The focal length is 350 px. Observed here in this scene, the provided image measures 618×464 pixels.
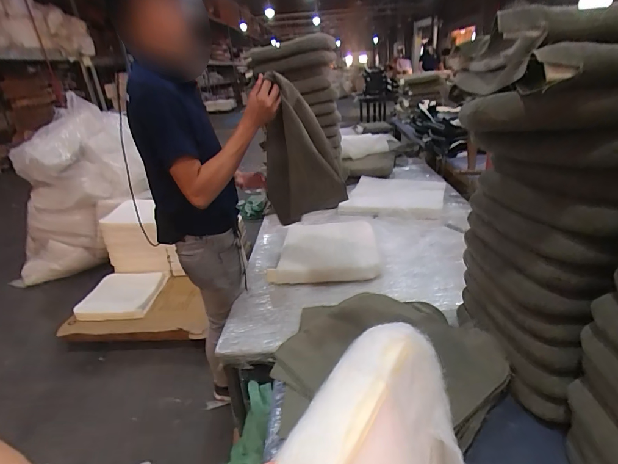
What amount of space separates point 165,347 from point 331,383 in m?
1.932

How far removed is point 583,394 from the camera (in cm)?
63.4

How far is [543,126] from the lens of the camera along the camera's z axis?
602 mm

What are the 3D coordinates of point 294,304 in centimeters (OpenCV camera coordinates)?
(-5.0, 26.0, 124.8)

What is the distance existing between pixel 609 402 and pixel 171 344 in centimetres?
197.3

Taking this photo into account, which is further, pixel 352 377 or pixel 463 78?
pixel 463 78

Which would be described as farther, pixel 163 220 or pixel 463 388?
pixel 163 220

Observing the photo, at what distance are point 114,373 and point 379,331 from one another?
2025mm

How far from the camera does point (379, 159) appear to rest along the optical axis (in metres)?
2.482

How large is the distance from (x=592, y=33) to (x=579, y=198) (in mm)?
259

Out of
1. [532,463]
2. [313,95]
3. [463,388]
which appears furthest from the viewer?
[313,95]

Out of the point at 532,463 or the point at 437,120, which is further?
the point at 437,120

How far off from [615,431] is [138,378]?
1.989 meters

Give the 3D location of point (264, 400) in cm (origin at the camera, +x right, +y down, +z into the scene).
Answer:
(-12.9, 48.9, 100.7)

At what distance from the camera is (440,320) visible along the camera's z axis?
1.107 metres

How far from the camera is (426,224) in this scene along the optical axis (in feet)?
5.891

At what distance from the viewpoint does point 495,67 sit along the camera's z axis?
694 millimetres

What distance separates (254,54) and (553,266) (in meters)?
1.587

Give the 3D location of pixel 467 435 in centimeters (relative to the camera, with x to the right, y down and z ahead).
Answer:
(33.9, 43.5, 74.3)

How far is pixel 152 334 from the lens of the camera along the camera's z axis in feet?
6.720

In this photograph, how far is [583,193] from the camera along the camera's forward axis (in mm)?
602

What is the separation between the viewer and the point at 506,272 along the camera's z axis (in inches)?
31.67

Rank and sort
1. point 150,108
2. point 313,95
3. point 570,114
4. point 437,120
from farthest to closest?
point 437,120 > point 313,95 > point 150,108 > point 570,114
